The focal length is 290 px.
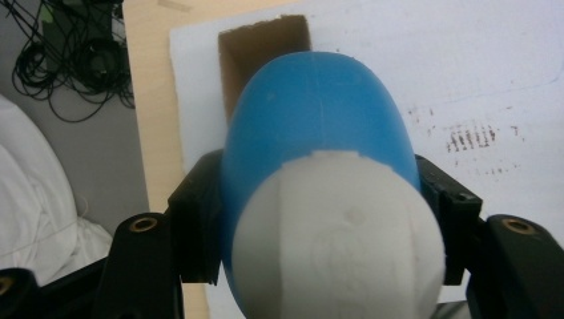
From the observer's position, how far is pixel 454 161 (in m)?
0.43

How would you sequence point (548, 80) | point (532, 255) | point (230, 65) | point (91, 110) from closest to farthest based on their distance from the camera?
point (532, 255), point (230, 65), point (548, 80), point (91, 110)

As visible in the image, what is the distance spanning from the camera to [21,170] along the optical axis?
1220 millimetres

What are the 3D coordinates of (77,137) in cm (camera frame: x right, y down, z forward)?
(-91.5, -10.0, 128.2)

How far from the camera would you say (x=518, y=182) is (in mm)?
425

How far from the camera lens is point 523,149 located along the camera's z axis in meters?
0.43

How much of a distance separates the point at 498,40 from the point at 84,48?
1409 millimetres

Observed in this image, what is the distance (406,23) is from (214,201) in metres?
0.48

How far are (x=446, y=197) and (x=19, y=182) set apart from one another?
162.0 centimetres

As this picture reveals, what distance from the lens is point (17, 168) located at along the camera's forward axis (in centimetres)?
121.9

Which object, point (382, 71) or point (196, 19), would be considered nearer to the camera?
point (382, 71)

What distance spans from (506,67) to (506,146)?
0.12 meters

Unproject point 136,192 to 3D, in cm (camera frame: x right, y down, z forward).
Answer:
(-62.8, 13.9, 123.7)

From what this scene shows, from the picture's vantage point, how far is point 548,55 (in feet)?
1.40

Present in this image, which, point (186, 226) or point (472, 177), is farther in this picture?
point (472, 177)

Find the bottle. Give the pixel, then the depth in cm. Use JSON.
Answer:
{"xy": [319, 120], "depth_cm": 7.8}

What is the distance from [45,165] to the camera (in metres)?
1.26

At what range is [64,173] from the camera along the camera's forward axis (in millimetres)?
1284
